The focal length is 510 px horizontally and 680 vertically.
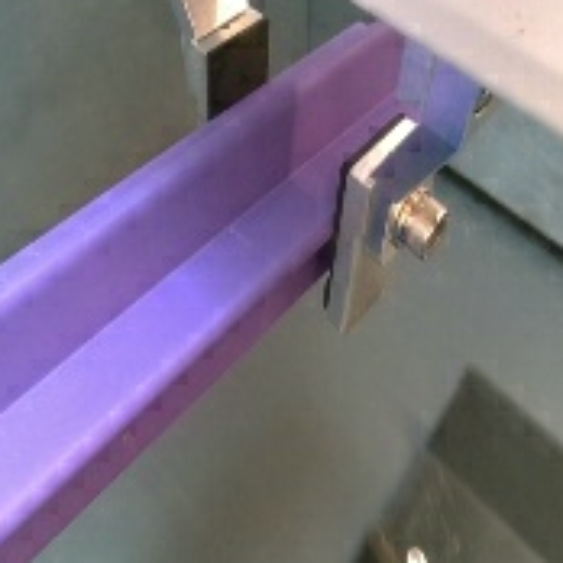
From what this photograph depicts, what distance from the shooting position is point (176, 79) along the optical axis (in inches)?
13.73

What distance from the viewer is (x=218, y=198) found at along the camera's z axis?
13.2cm

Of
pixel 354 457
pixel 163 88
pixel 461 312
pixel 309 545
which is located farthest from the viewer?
pixel 163 88

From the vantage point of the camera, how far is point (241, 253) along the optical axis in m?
0.13

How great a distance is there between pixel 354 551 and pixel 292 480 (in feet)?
0.14

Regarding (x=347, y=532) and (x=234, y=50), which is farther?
(x=347, y=532)

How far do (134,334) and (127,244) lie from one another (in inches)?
0.62

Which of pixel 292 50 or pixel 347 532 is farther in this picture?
pixel 292 50

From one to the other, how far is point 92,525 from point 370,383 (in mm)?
164

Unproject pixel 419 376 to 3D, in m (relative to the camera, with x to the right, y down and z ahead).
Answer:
(0.080, 0.042, 0.299)

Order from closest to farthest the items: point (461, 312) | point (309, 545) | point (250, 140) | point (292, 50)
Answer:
point (250, 140), point (309, 545), point (461, 312), point (292, 50)

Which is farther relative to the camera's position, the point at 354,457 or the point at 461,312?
the point at 461,312

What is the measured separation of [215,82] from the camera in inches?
5.69

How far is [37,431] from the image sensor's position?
0.10m

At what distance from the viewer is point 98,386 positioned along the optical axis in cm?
10.8

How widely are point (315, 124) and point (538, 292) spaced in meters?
0.24

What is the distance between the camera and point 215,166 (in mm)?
130

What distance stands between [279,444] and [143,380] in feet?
0.58

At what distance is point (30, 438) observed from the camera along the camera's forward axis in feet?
0.33

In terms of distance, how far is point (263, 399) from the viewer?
0.943 feet

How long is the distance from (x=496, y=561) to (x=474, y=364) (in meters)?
0.09

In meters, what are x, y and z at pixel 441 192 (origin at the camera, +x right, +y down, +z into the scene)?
(0.113, -0.047, 0.371)

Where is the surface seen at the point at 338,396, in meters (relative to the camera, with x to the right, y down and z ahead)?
(0.032, 0.050, 0.290)
